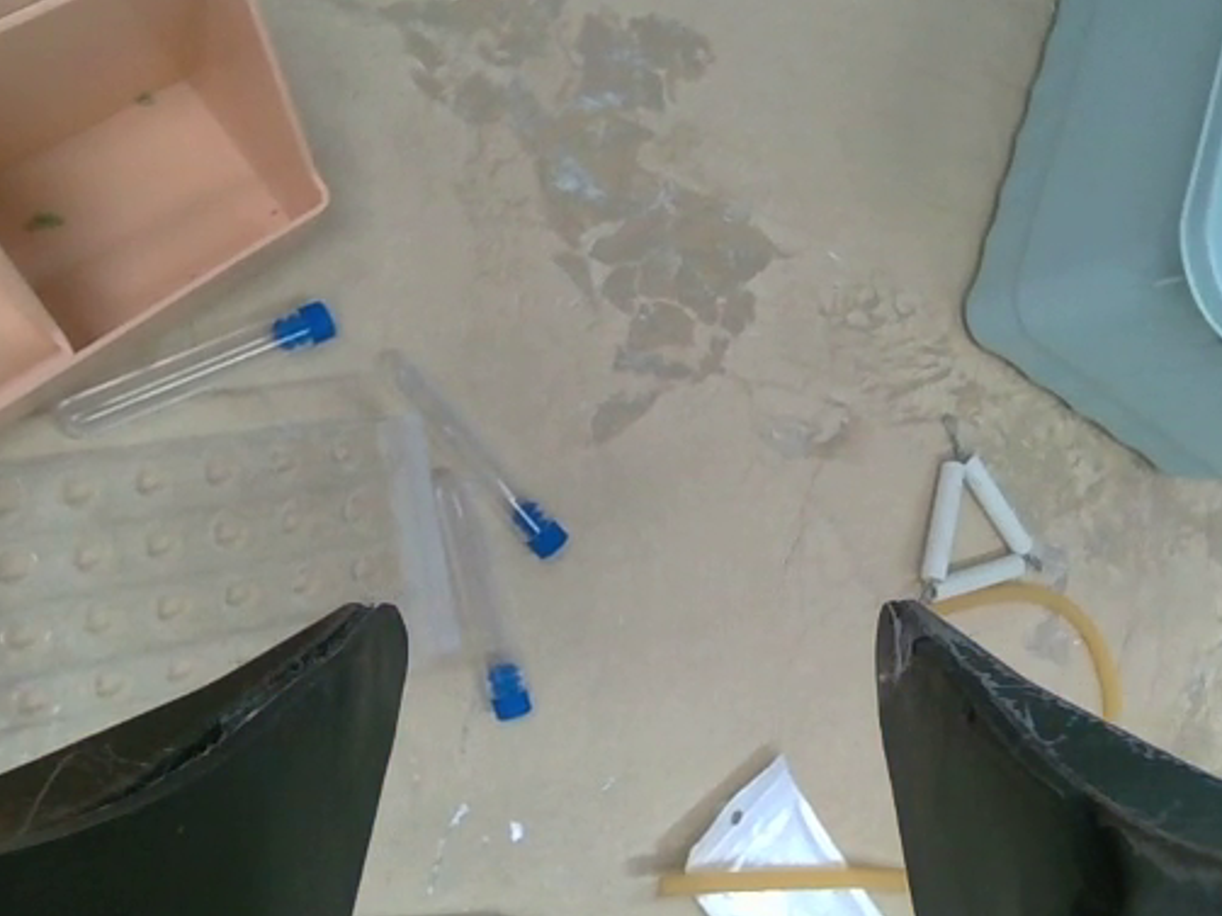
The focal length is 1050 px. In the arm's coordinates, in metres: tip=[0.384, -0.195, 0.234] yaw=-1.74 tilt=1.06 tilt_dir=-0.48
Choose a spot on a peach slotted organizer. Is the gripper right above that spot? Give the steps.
Peach slotted organizer: at (10, 173)
Going straight down, the gripper lands at: (336, 614)
Gap right in the picture ≈ -0.099 m
Gap up in the picture ≈ 0.125 m
Picture right, in the arm's axes = (cos(yaw), sin(yaw)) = (cos(-1.74), sin(-1.74)) = (-0.168, -0.986)
Picture up, in the arm's axes = (-sin(yaw), cos(yaw)) = (0.986, -0.168)
Move = gap right · picture right + gap up · picture up = -0.099 · (-0.168, -0.986) + 0.125 · (0.986, -0.168) = (0.140, 0.077) m
Goal = tip + move = (0.384, -0.195) + (0.140, 0.077) = (0.524, -0.118) m
Distance to move = √(0.140² + 0.077²) = 0.160 m
Lined up (within 0.02 m)? 0.160 ≥ 0.02, so no
